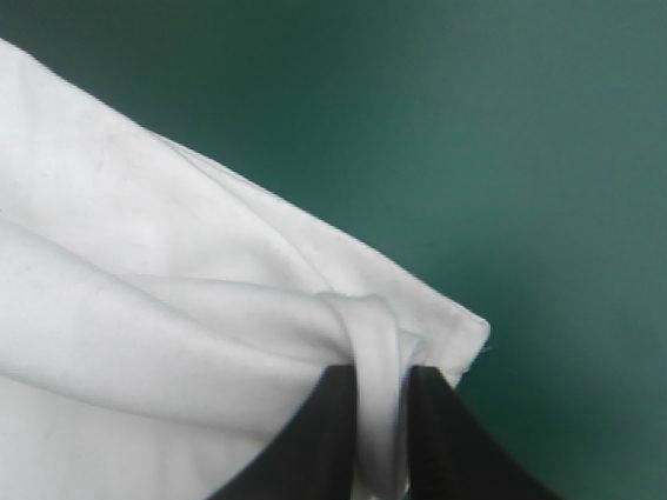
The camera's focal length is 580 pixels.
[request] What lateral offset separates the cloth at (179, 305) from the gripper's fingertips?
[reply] 5.5 cm to the left.
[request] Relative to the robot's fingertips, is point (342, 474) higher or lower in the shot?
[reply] Lower.
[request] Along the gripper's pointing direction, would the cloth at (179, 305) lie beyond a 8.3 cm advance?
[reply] Nope.
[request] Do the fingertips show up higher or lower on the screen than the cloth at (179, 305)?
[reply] Lower.
